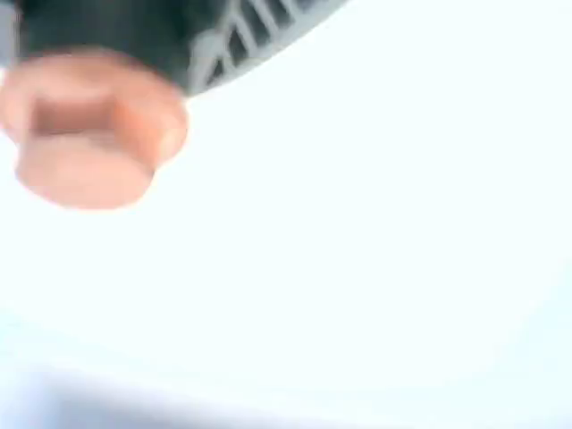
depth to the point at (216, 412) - 17.9 cm.
